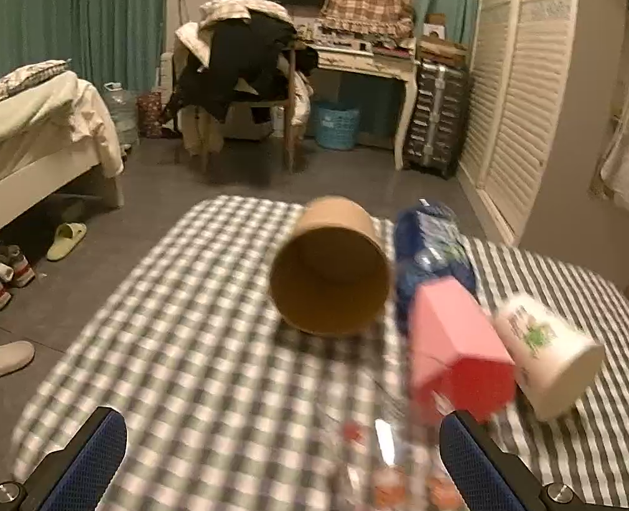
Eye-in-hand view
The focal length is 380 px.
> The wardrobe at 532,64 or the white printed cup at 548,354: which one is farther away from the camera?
The wardrobe, it's more distant.
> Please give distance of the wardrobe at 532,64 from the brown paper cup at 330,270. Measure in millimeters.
About 1606 mm, straight-line.
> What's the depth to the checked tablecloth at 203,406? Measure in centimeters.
21.1 cm, roughly.
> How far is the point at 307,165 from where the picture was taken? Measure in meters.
Approximately 2.196 m.
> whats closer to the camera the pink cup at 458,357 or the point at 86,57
The pink cup at 458,357, I think.
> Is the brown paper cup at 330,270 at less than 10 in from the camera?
No
